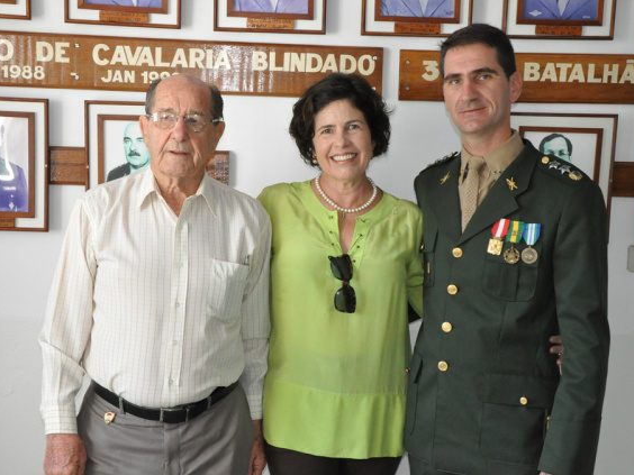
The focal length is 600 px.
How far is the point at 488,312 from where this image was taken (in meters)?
1.46

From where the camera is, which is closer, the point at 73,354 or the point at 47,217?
the point at 73,354

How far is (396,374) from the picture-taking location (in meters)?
1.64

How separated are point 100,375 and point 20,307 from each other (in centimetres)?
92

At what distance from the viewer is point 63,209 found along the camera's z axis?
2193mm

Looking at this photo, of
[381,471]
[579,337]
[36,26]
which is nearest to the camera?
[579,337]

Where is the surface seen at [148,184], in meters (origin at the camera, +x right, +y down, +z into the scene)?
(-0.42, -0.13, 1.52)

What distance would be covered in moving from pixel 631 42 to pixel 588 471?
1589mm

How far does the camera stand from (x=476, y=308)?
1478 mm

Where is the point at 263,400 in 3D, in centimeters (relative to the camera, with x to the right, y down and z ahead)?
(-15, 46, 170)

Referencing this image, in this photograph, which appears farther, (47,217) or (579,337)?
(47,217)

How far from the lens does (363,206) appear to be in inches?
67.7

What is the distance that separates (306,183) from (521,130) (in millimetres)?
919

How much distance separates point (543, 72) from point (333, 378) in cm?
139

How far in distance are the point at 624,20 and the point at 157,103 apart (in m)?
1.73

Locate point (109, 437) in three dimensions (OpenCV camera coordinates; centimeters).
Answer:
(-51, 49, 147)

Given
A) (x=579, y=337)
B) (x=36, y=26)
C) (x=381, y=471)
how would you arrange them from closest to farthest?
(x=579, y=337) < (x=381, y=471) < (x=36, y=26)

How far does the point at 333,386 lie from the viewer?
1595 mm

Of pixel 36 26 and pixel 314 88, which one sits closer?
pixel 314 88

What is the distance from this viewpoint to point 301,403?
1612mm

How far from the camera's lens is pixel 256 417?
66.6 inches

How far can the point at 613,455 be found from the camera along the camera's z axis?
231 centimetres

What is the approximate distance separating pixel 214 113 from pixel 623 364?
5.90ft
